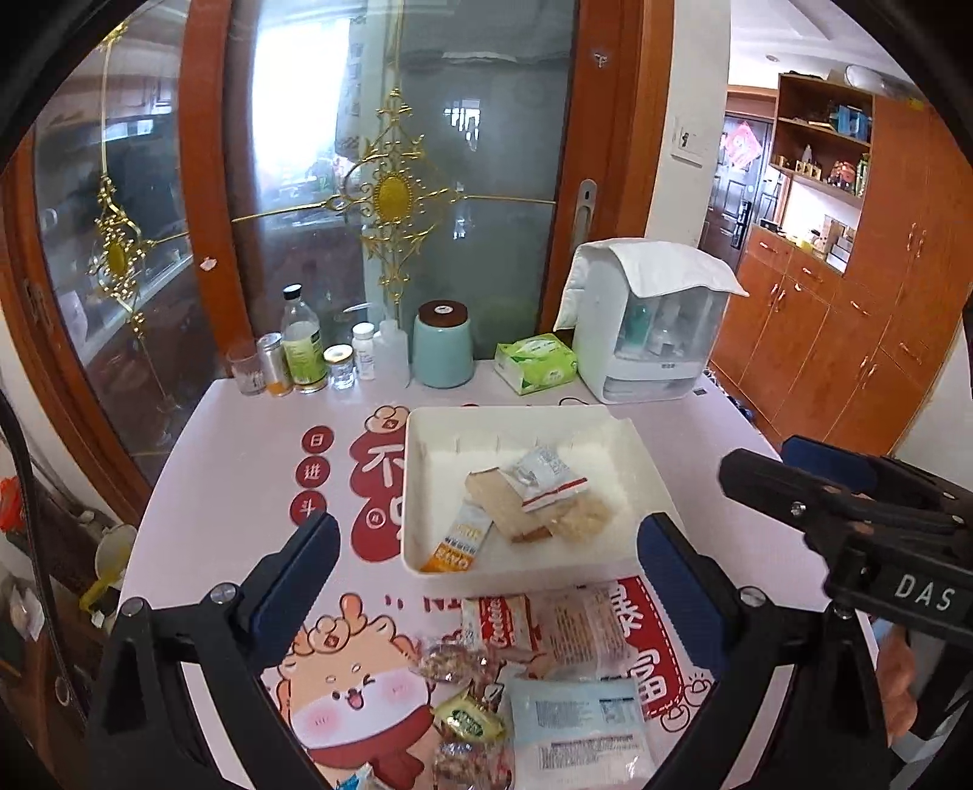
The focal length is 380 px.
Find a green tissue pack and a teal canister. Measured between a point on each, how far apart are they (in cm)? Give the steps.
Green tissue pack: at (536, 365), depth ≈ 64.2 cm
Teal canister: at (443, 344), depth ≈ 60.6 cm
Gap across the image ≈ 16.0 cm
Depth gap = 64.2 − 60.6 = 3.6 cm
Distance = √(gap across the image² + depth gap²) = √(16.0² + 3.6²) = 16.4 cm
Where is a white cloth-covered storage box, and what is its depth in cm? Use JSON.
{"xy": [651, 322], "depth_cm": 57.8}
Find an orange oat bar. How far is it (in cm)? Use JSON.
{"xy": [460, 538], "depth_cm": 41.9}
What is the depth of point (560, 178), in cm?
55.7
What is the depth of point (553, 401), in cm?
65.7
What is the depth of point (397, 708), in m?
0.277
